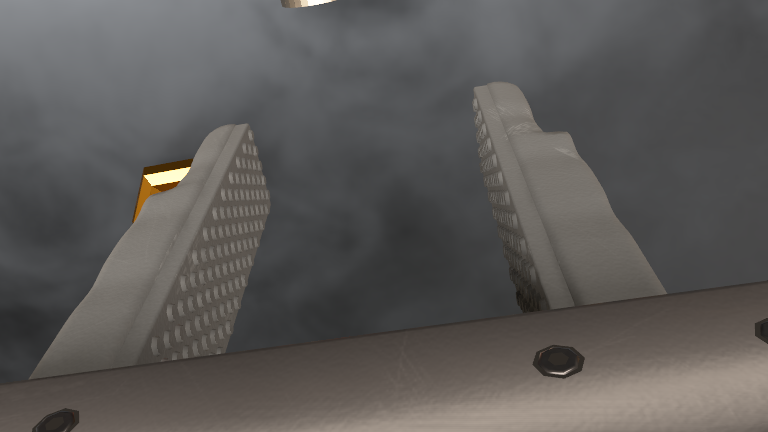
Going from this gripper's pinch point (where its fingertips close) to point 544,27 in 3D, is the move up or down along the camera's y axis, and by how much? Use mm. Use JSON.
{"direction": "up", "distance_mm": 67}

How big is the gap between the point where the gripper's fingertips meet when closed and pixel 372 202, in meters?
0.174

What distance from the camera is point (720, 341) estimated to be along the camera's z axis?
6.7cm

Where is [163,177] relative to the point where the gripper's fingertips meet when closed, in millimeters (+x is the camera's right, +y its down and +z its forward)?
(-98, 0, 149)

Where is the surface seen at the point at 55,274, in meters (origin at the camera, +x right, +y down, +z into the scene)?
(-0.172, 0.031, 0.377)

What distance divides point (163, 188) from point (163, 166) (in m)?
0.010

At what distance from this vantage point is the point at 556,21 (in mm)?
320

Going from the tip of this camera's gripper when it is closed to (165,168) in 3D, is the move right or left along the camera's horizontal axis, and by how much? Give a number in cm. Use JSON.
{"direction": "left", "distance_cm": 9.8}

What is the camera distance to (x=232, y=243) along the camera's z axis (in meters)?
0.151

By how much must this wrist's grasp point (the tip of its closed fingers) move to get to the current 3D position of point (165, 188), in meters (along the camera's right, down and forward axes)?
(-0.098, 0.005, 0.151)

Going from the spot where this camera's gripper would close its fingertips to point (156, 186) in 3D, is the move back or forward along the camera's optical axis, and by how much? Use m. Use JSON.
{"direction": "forward", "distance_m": 0.150}

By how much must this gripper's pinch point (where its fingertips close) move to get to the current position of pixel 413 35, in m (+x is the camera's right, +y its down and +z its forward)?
(0.017, -0.064, 0.138)

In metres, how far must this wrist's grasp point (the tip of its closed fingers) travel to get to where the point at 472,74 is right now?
0.159

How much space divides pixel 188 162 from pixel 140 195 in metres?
0.028

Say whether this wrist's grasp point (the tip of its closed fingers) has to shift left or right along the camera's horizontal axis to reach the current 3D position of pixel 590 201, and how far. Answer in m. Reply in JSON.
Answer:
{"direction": "right", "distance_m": 0.037}

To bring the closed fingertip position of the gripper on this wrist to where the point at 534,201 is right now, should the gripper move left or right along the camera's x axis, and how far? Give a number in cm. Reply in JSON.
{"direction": "right", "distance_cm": 2.9}

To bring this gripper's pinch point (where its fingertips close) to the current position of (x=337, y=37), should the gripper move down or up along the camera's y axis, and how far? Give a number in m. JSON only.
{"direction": "up", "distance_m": 0.063}

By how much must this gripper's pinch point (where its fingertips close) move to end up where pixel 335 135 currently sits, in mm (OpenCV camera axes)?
(-19, -21, 158)

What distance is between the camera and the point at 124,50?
1.068ft
